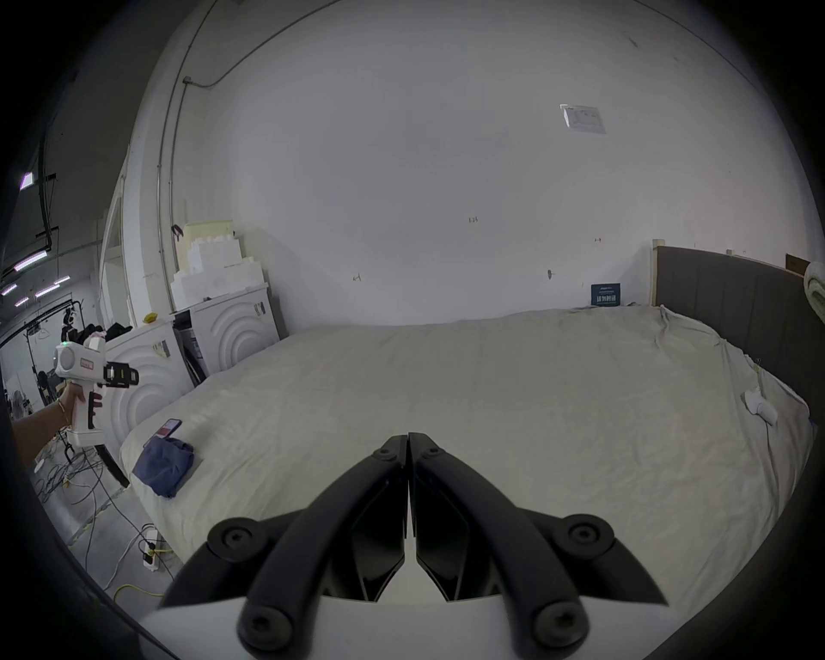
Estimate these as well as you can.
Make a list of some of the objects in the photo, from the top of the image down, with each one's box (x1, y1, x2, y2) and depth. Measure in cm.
- white foam block: [188, 236, 242, 273]; 92.6 cm
- dark blue box: [591, 283, 620, 306]; 94.8 cm
- white washing machine: [175, 284, 279, 377]; 98.6 cm

